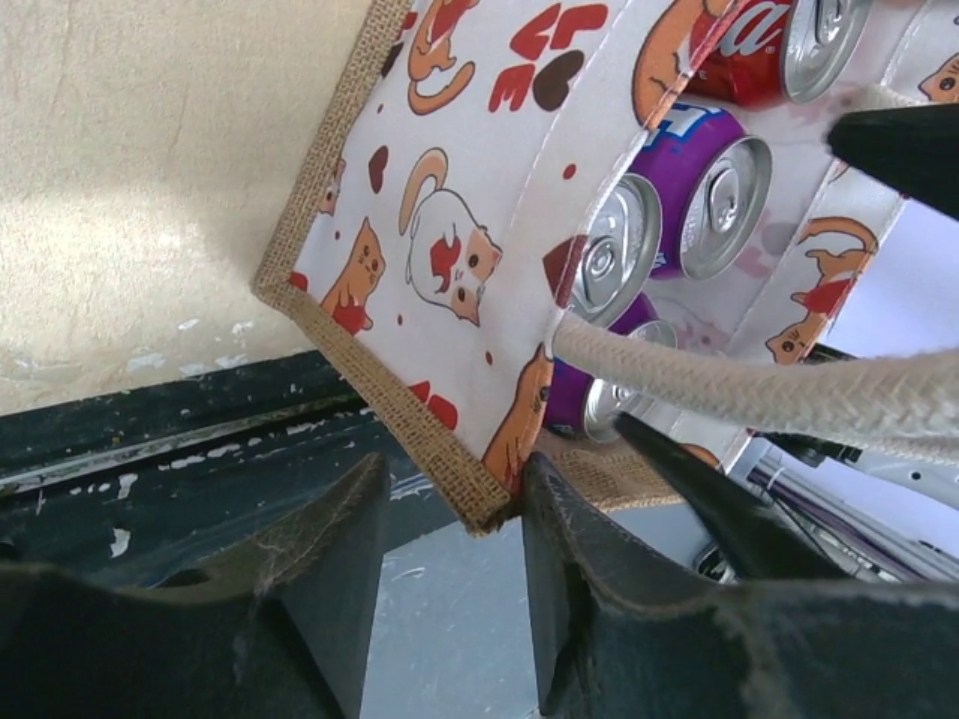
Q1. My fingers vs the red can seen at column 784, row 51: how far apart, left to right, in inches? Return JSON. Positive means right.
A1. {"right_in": 4.1}

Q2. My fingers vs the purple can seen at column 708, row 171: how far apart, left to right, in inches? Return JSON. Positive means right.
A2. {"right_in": 3.2}

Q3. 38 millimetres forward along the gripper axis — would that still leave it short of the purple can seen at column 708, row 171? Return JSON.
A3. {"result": true}

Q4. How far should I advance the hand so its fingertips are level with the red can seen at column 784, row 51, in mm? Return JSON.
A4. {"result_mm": 117}

